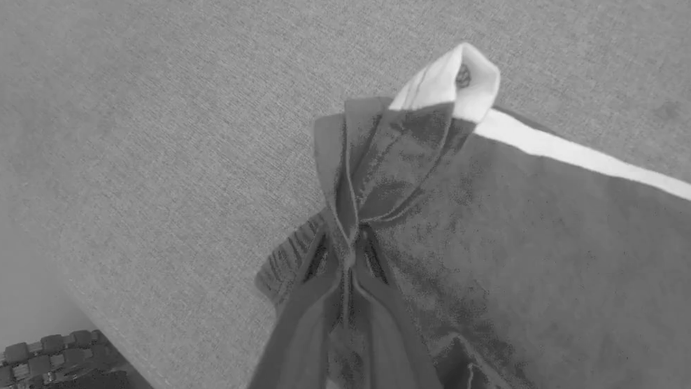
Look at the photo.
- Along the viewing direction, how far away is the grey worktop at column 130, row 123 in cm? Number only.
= 20.2
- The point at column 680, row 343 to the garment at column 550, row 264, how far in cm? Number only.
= 5.9
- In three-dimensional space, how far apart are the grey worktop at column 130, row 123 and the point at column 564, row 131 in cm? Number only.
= 23.8
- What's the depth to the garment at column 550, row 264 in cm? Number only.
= 14.7
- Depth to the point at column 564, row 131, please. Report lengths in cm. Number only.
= 17.2
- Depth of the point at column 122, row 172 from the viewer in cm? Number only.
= 19.7
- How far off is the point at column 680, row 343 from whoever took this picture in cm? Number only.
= 13.7
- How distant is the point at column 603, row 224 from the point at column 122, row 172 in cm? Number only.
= 24.8
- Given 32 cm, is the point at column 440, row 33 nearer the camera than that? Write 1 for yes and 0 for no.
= 1
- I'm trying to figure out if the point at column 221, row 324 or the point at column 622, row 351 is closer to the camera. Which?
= point at column 622, row 351
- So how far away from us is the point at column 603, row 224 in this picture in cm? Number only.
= 15.1
